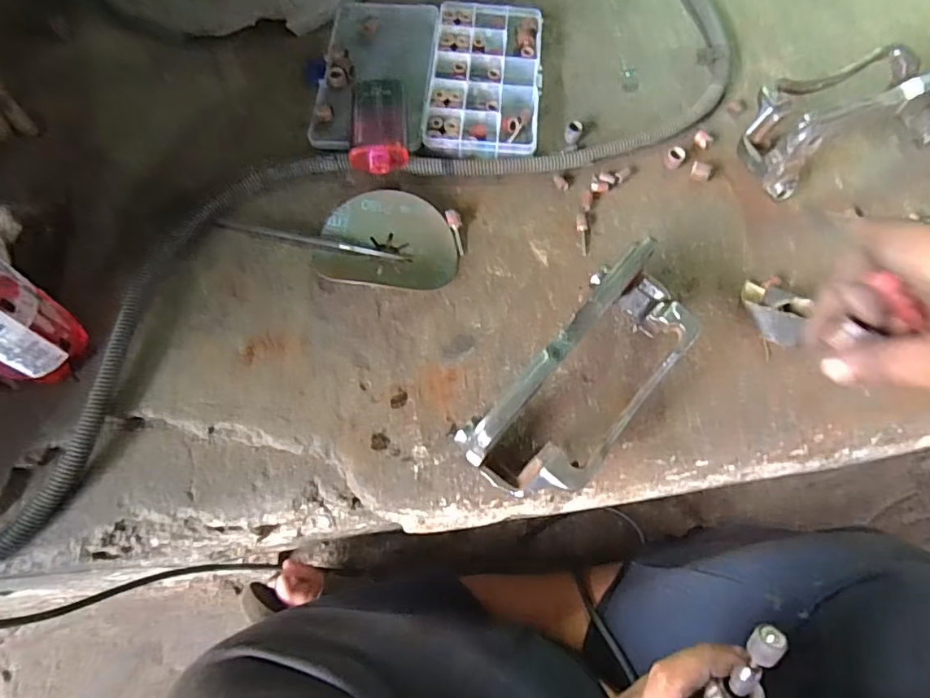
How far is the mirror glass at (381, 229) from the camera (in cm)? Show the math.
Edge pixels: (313, 256), (461, 255)
True size ≈ 11.7 cm
Size in the image = sqrt((461 - 313)^2 + (256 - 255)^2) = 148 px
Focal length ≈ 550 px
Depth = focal length * true size / size in the image = 550 * 11.7 / 148 = 43.5 cm
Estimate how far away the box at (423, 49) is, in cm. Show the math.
Edge pixels: (317, 89), (542, 87)
True size ≈ 20.4 cm
Size in the image = sqrt((542 - 317)^2 + (89 - 87)^2) = 225 px
Depth = focal length * true size / size in the image = 550 * 20.4 / 225 = 49.9 cm
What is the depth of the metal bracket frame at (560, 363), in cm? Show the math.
Edge pixels: (655, 246), (466, 461)
True size ≈ 19.1 cm
Size in the image = sqrt((655 - 466)^2 + (461 - 246)^2) = 286 px
Depth = focal length * true size / size in the image = 550 * 19.1 / 286 = 36.7 cm
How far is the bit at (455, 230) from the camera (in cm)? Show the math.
Edge pixels: (447, 209), (463, 255)
True size ≈ 3.9 cm
Size in the image = sqrt((463 - 447)^2 + (255 - 209)^2) = 49 px
Depth = focal length * true size / size in the image = 550 * 3.9 / 49 = 43.8 cm
